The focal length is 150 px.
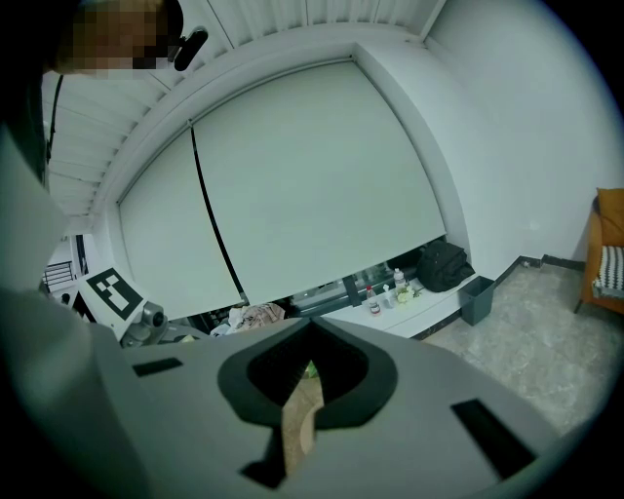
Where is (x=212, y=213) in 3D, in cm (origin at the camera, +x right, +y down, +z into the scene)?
(-83.3, -26.7, 106.9)

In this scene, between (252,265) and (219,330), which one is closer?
(252,265)

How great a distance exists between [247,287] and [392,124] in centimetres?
178.0

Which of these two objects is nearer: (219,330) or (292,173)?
(292,173)

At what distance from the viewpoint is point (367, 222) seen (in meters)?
1.00

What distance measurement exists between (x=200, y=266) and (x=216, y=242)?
0.957ft

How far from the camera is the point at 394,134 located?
3.009 feet

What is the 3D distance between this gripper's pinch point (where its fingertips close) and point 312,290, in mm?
1303

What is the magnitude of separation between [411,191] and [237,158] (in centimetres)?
138.7

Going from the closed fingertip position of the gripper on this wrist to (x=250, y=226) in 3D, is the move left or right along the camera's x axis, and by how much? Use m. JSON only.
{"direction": "left", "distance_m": 0.460}

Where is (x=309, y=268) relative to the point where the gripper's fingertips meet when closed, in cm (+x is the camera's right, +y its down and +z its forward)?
(-1.4, 10.9, 94.3)

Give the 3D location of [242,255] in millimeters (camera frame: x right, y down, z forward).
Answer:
(-543, 76, 1073)

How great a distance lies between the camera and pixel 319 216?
101.2 centimetres

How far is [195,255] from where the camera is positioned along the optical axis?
1.09 m

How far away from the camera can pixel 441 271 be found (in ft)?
2.52

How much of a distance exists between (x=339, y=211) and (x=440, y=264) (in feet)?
2.51

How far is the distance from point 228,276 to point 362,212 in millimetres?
1141

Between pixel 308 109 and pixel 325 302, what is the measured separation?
165.6 cm

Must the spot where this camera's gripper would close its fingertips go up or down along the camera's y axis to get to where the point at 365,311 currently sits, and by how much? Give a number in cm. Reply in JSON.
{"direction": "down", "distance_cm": 42.9}

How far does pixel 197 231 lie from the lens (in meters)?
1.07

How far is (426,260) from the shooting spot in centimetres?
90.3

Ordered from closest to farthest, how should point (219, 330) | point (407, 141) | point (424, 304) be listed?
point (424, 304) → point (407, 141) → point (219, 330)

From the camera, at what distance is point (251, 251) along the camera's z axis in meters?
1.06

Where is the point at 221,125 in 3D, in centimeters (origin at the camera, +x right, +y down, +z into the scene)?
(-81.8, -109.3, 97.6)

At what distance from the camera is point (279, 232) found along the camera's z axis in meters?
1.04

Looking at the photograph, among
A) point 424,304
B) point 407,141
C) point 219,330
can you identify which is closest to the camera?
point 424,304

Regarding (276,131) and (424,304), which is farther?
(276,131)
